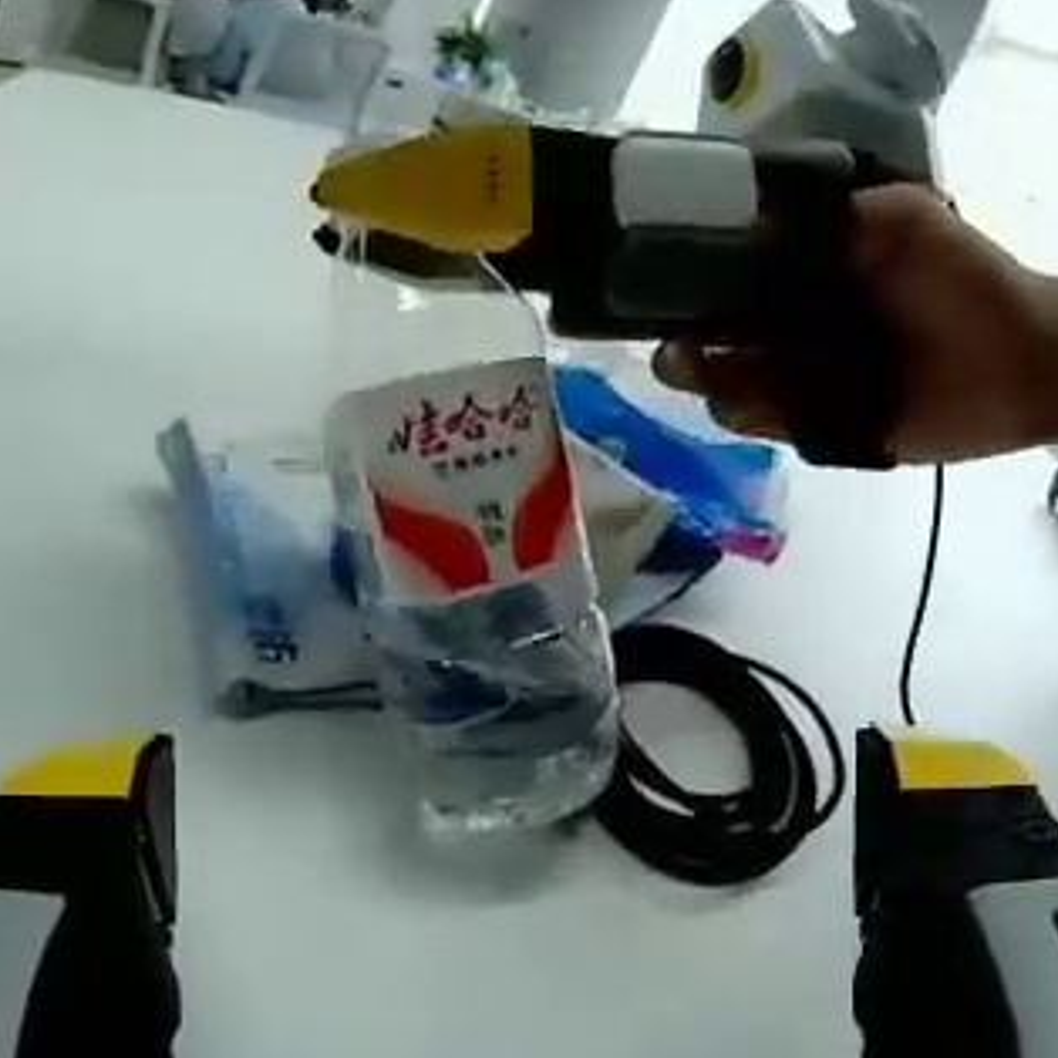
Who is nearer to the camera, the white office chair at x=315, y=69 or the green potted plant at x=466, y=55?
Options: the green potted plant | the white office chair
the white office chair
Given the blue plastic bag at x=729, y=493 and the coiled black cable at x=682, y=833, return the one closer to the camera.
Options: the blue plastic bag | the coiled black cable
the coiled black cable
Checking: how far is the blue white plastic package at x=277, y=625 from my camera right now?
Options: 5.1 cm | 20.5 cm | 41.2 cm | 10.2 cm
20.5 cm
